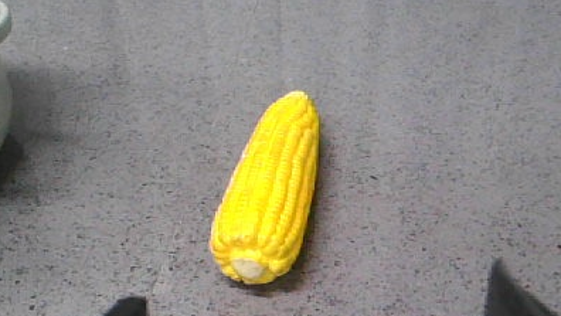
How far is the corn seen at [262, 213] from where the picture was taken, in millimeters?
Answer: Roughly 383 millimeters from the viewpoint.
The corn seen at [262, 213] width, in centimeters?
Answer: I'd put it at 4.9 centimeters.
